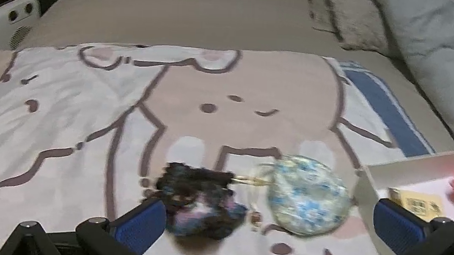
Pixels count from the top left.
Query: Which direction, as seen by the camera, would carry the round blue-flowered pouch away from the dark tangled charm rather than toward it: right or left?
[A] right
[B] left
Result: A
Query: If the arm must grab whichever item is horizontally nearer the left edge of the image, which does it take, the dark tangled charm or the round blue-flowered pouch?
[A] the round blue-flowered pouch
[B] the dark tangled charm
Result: B
